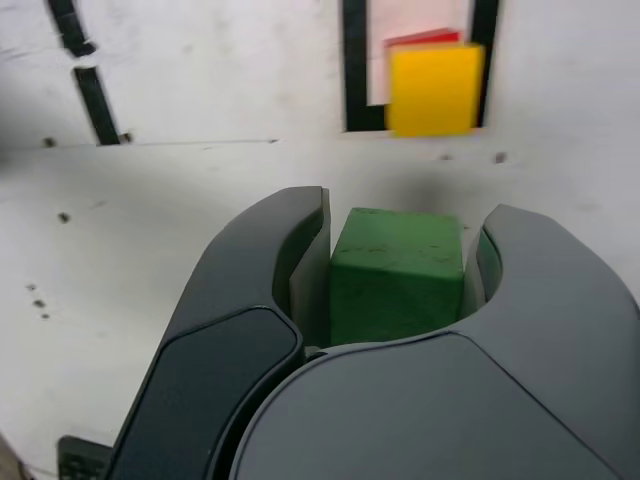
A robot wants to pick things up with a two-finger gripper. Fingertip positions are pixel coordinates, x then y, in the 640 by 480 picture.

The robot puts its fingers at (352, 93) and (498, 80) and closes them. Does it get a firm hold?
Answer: Yes

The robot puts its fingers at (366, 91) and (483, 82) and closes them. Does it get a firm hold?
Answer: Yes

